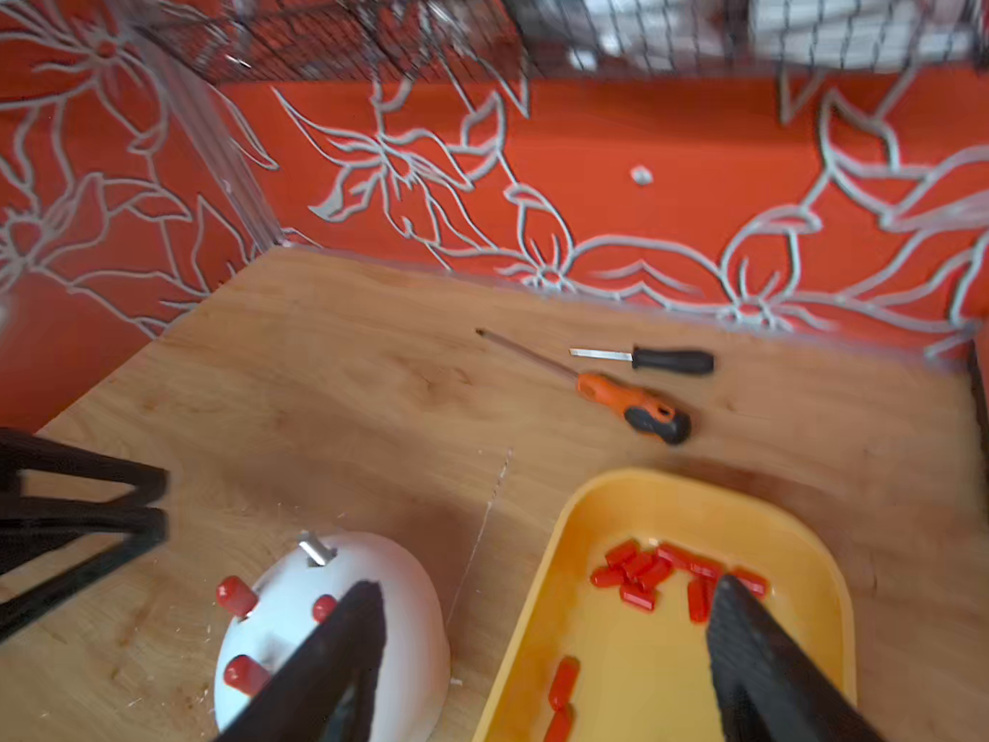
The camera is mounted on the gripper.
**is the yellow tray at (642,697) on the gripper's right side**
yes

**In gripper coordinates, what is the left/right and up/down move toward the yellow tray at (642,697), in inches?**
2.2 inches right, then 9.1 inches down

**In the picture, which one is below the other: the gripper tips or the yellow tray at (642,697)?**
the yellow tray at (642,697)

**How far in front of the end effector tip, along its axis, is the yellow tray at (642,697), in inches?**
around 4.2 inches

